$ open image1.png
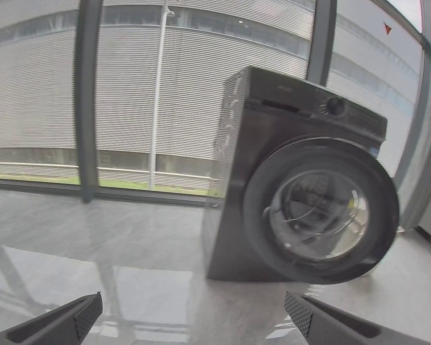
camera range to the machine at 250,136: 56.9 cm
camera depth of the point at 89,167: 115.0 cm
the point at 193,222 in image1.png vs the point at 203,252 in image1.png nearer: The point at 203,252 in image1.png
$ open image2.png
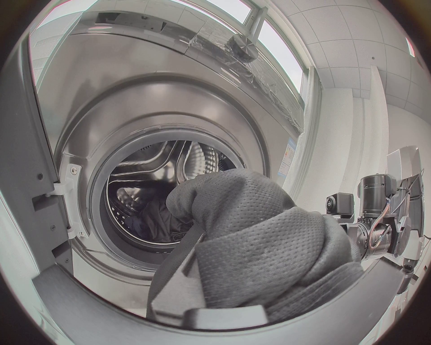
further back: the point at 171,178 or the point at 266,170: The point at 171,178
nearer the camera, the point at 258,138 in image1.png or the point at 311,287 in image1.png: The point at 258,138 in image1.png
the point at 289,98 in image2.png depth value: 23.9 cm
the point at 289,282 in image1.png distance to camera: 84.8 cm
